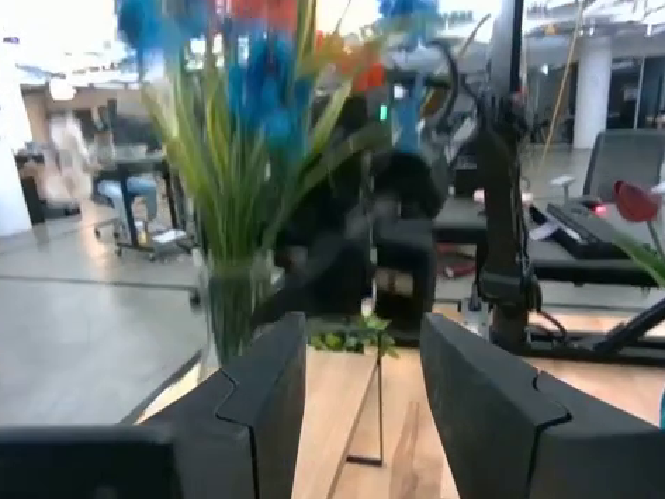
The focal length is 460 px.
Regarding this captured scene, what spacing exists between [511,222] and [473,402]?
62.5 centimetres

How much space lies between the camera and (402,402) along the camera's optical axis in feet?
2.296

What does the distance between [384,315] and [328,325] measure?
39mm

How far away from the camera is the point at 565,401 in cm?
6.5

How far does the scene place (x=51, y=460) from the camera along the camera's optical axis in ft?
0.114

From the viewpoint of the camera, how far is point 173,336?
2736 mm

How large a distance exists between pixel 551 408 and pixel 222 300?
208 millimetres

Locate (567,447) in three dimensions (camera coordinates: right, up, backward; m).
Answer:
(0.027, -0.023, -0.053)

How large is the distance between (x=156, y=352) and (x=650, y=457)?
9.158 ft

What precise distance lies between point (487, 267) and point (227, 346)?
21.67 inches

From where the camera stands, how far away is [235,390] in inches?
2.65

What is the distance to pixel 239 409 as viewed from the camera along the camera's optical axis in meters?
0.062

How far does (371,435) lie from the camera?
632 mm

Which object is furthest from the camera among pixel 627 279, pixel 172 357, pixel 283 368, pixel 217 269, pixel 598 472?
pixel 172 357

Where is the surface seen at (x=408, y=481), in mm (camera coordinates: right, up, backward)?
(91, -280, -546)

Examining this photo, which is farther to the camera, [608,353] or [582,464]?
[608,353]

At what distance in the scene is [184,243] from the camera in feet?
14.342

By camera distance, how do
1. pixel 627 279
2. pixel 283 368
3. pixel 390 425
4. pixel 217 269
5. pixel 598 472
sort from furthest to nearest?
pixel 627 279 → pixel 390 425 → pixel 217 269 → pixel 283 368 → pixel 598 472

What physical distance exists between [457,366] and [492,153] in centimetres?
57.7

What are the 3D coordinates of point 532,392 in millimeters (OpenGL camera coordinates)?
(29, -21, -67)

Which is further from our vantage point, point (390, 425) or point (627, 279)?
point (627, 279)

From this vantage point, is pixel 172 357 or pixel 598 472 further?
pixel 172 357

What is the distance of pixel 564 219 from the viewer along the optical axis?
3.959 ft
